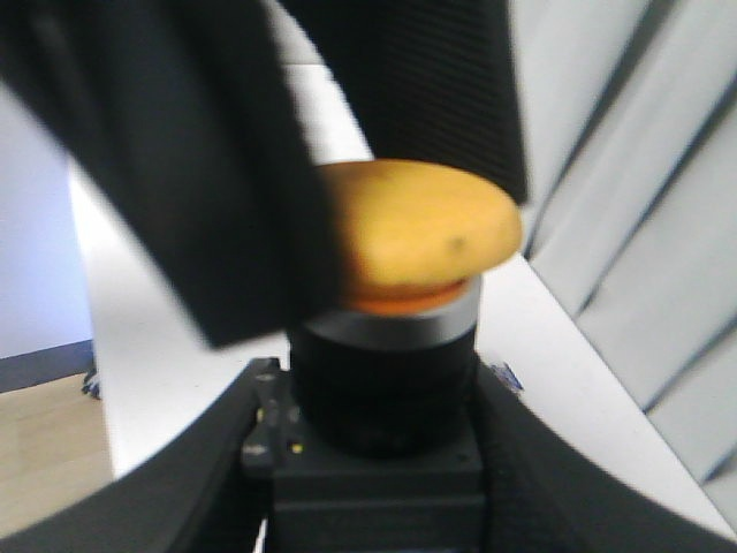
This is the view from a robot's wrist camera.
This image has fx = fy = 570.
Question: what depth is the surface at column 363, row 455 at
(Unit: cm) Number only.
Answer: 9

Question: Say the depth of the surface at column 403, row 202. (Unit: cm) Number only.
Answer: 8

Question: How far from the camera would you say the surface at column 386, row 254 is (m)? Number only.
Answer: 0.07

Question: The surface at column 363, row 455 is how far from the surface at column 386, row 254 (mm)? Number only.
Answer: 34

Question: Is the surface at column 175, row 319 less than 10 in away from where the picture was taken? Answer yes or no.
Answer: No

